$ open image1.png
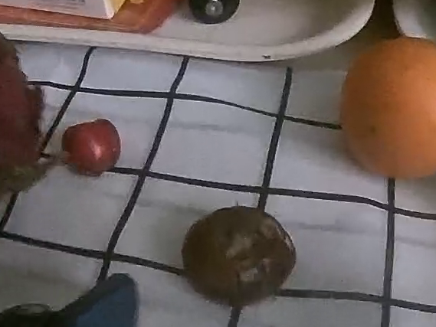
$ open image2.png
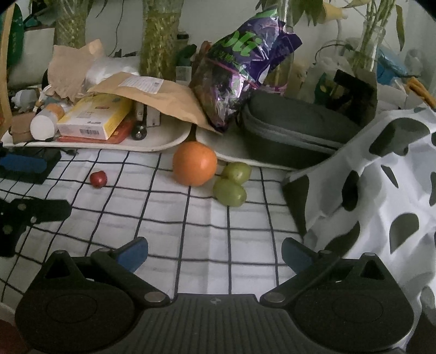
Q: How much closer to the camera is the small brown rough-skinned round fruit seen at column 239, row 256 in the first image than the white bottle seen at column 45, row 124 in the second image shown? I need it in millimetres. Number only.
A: 67
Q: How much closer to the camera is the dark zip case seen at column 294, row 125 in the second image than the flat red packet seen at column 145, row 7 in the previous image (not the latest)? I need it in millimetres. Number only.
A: 49
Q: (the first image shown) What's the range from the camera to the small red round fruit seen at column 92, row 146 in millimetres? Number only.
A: 205
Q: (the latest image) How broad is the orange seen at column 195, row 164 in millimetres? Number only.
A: 51
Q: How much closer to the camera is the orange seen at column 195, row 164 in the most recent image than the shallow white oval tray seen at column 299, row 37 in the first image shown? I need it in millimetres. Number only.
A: 46
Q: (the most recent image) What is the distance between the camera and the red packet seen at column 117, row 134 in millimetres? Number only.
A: 287
